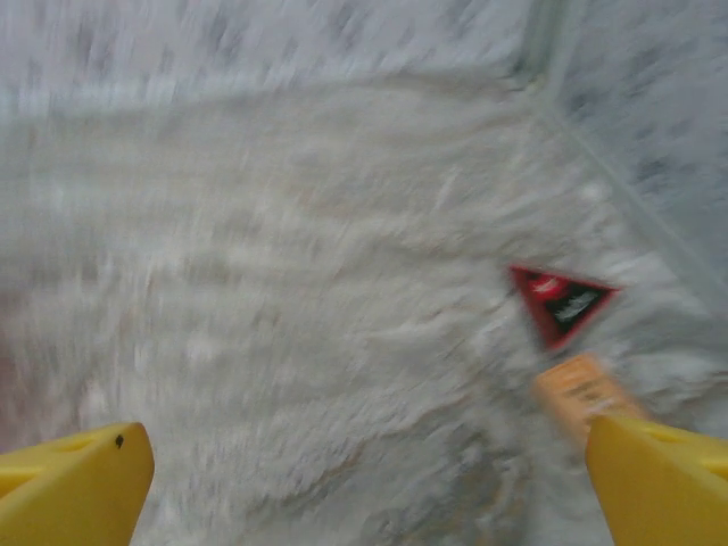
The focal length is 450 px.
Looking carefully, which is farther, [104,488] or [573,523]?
[573,523]

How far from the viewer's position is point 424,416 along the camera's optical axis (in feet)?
0.656

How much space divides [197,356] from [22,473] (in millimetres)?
156

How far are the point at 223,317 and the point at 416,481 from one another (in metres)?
0.129

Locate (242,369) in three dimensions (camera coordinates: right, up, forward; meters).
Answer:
(-0.060, -0.047, 0.219)

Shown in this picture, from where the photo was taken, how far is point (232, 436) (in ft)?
0.643

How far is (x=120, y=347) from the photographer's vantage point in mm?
228

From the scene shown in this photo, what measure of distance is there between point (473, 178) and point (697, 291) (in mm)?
152

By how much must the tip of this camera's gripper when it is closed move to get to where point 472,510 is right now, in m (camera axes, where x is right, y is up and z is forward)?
(0.041, -0.058, 0.081)

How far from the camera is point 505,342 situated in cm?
22.5

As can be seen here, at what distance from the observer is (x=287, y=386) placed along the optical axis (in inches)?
8.34

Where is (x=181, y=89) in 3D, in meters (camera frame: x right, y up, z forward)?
(-0.177, 0.177, 0.423)

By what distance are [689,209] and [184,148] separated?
1.281 ft

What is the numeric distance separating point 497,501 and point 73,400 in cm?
19.7

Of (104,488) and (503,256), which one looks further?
(503,256)

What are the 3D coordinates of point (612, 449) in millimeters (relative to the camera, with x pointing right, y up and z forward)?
(48, -34, 85)

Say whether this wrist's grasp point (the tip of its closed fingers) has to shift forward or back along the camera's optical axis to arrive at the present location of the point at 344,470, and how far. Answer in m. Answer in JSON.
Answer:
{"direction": "forward", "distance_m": 0.092}

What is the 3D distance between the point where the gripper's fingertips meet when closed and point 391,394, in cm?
11.7

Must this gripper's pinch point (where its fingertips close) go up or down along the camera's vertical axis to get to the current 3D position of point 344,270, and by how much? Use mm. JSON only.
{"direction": "up", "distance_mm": 37}

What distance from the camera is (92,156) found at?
34.7cm

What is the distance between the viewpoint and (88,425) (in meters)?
0.201

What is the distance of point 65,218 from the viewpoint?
297 mm

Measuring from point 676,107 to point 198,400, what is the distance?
37.9cm

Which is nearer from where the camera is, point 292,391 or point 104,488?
point 104,488

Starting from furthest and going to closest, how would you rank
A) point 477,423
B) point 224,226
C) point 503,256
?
point 224,226, point 503,256, point 477,423

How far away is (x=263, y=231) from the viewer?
284 millimetres

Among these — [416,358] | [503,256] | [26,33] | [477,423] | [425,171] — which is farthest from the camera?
[26,33]
